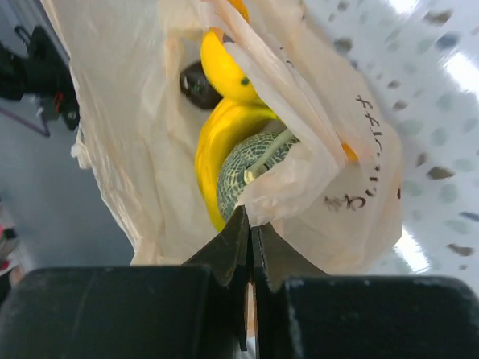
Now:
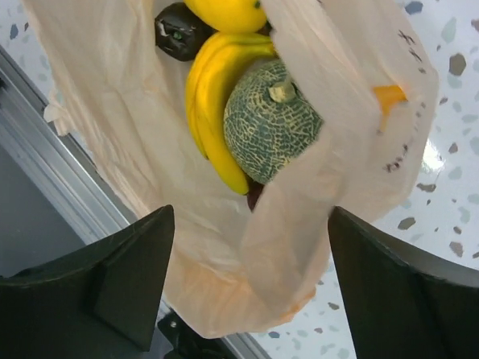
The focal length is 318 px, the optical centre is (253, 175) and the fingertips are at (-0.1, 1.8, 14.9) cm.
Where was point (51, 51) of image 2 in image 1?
[85, 104]
